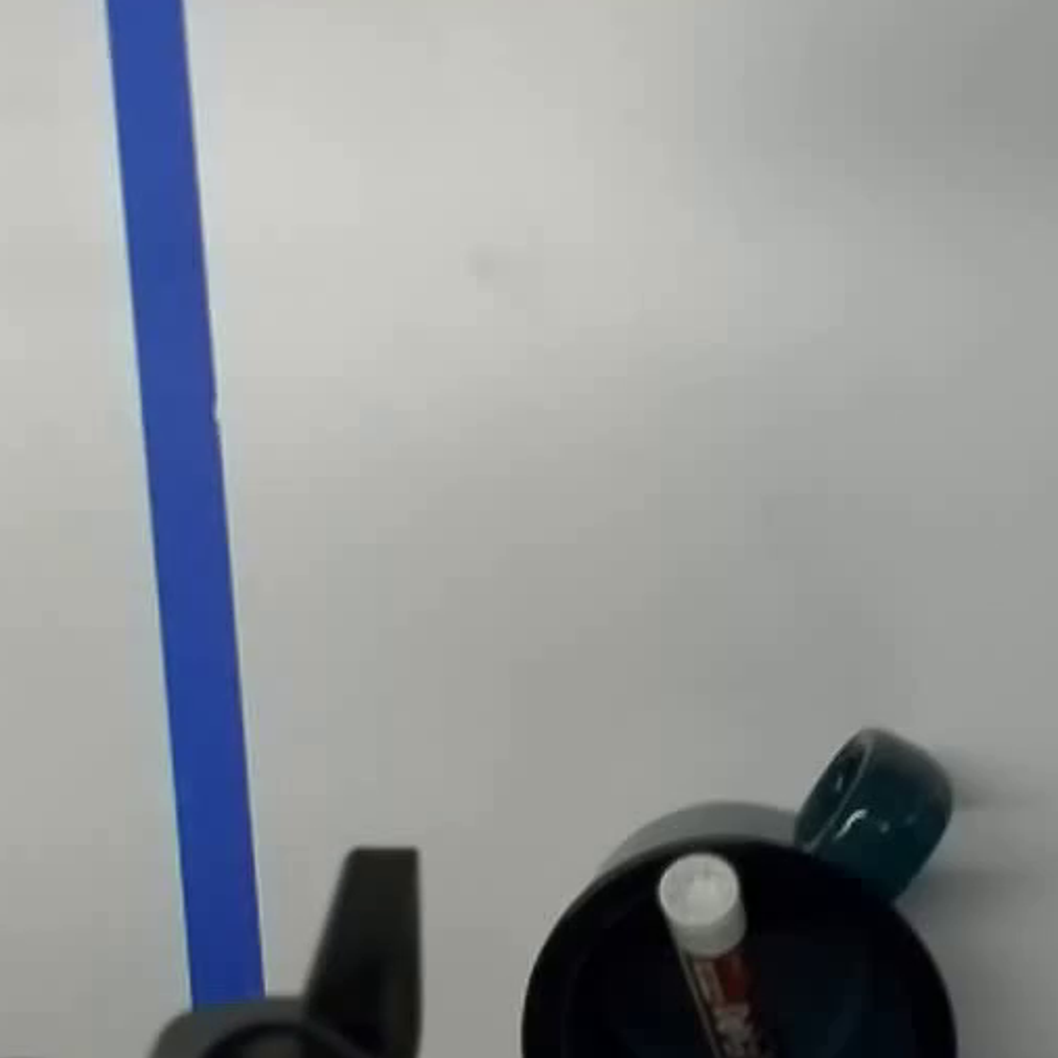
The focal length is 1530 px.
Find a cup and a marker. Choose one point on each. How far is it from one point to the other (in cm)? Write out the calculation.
Cup: pixel (858, 1019), depth ≈ 42.6 cm
Marker: pixel (720, 981), depth ≈ 36.9 cm
Gap across the image ≈ 4.9 cm
Depth gap = 42.6 - 36.9 = 5.7 cm
Distance = √(gap across the image² + depth gap²) = √(4.9² + 5.7²) = 7.5 cm
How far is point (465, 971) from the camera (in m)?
0.466
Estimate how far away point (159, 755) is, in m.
0.471
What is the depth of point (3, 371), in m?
0.464
